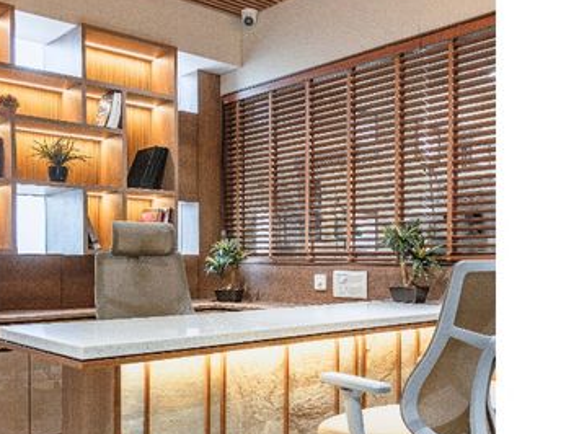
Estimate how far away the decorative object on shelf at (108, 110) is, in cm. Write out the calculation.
Endpoints: (111, 90), (111, 129)
Physical span ≈ 26.2 cm
Apparent span = 129 - 90 = 39 px
Focal length ≈ 660 px
Distance from the camera = focal length × physical span / apparent span = 660 × 26.2 / 39 = 443.4 cm
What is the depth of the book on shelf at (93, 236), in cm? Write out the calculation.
Endpoints: (90, 220), (92, 250)
Physical span ≈ 20.2 cm
Apparent span = √((92 - 90)² + (250 - 220)²) = 30 px
Distance from the camera = focal length × physical span / apparent span = 660 × 20.2 / 30 = 444.4 cm
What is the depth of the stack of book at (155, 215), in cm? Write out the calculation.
Endpoints: (141, 213), (173, 215)
Physical span ≈ 23.6 cm
Apparent span = √((173 - 141)² + (215 - 213)²) = 32 px
Distance from the camera = focal length × physical span / apparent span = 660 × 23.6 / 32 = 486.8 cm
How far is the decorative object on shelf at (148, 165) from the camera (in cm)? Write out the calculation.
Endpoints: (148, 147), (148, 189)
Physical span ≈ 30.4 cm
Apparent span = 189 - 147 = 42 px
Distance from the camera = focal length × physical span / apparent span = 660 × 30.4 / 42 = 477.7 cm
